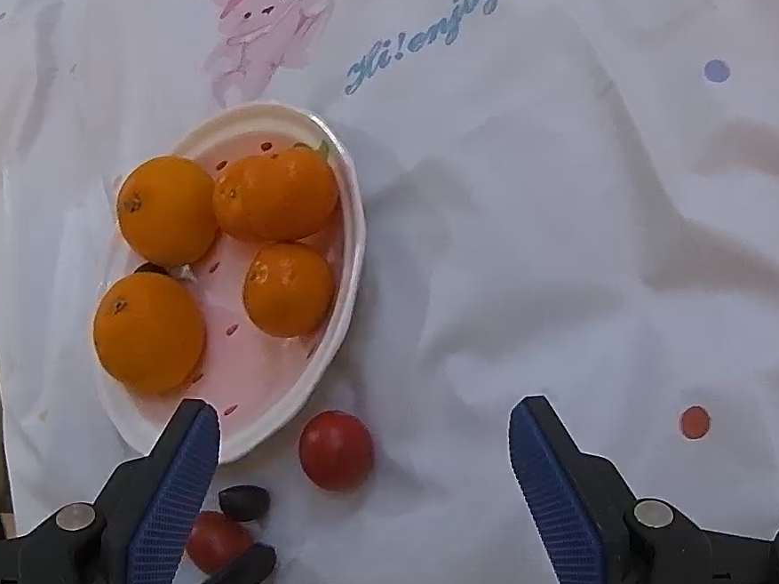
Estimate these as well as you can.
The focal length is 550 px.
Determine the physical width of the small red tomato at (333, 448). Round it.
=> 3 centimeters
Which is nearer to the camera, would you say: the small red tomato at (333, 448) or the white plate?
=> the small red tomato
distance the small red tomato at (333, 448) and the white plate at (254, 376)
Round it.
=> 7 centimeters
